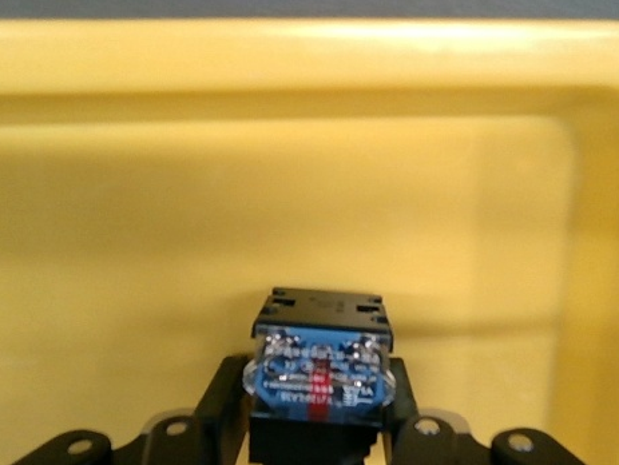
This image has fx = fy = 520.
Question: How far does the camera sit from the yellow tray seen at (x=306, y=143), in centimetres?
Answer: 14.3 cm.

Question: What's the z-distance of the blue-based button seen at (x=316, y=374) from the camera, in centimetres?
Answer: 12.4 cm.

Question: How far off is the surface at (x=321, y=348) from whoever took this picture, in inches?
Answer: 4.9 in.

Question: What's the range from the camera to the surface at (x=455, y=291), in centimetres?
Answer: 16.0 cm.

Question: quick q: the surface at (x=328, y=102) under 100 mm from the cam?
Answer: No.

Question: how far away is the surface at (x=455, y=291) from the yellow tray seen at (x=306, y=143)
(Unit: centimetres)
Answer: 6.5 cm.

